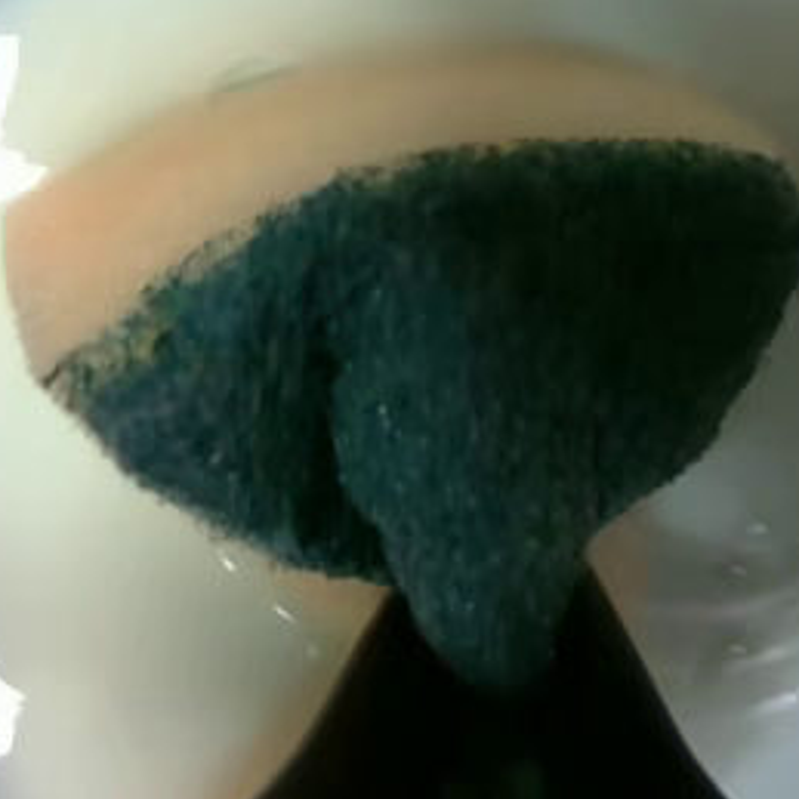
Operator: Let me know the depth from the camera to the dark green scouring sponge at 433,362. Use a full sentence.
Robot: The distance from the camera to the dark green scouring sponge at 433,362 comes out to 0.077 m.
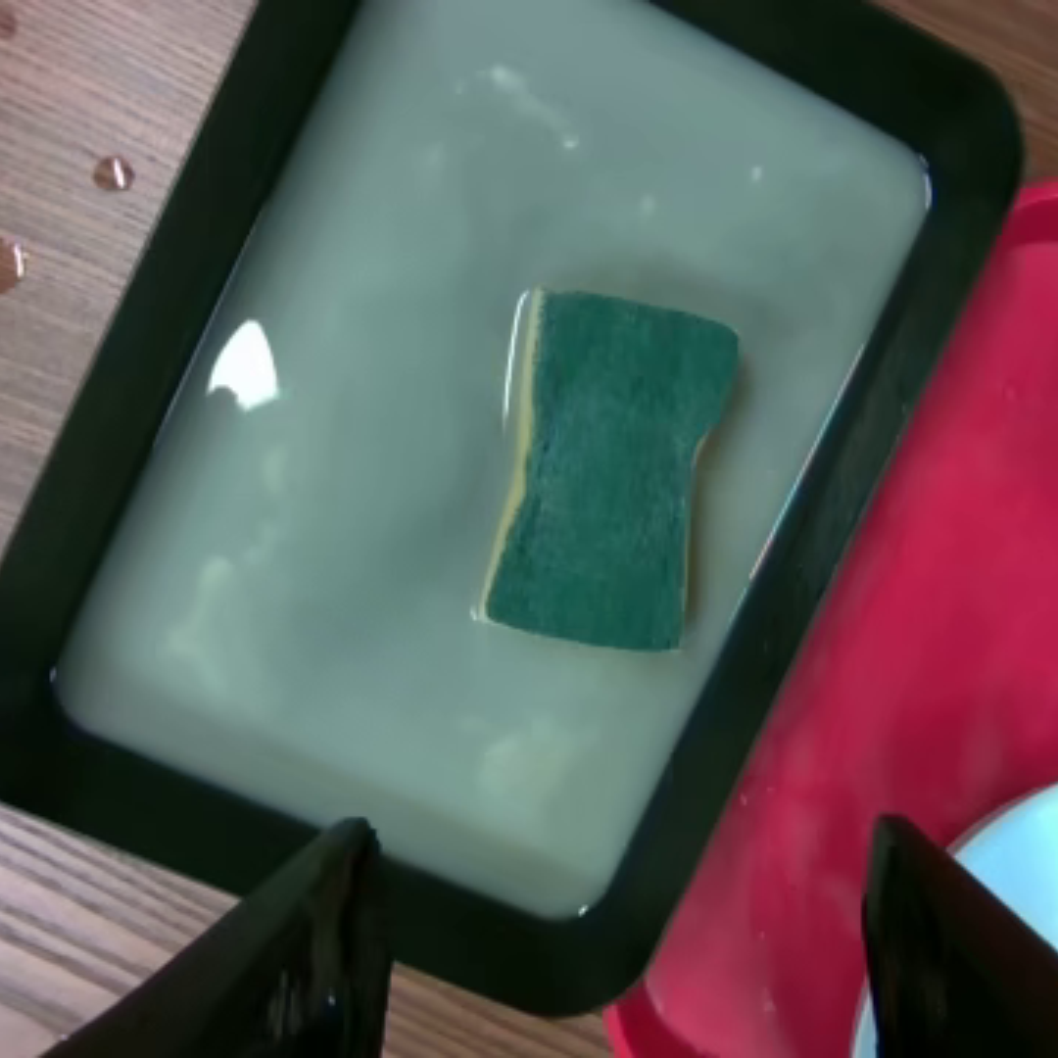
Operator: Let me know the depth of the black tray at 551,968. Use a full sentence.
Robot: The distance from the camera to the black tray at 551,968 comes out to 0.265 m.
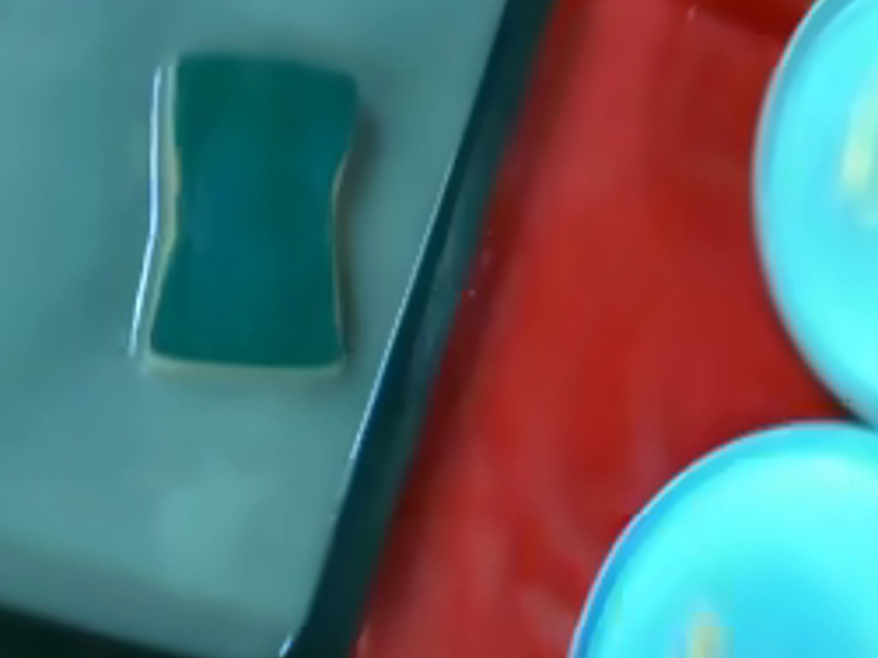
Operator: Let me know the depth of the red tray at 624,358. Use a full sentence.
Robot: The distance from the camera to the red tray at 624,358 comes out to 0.377 m.
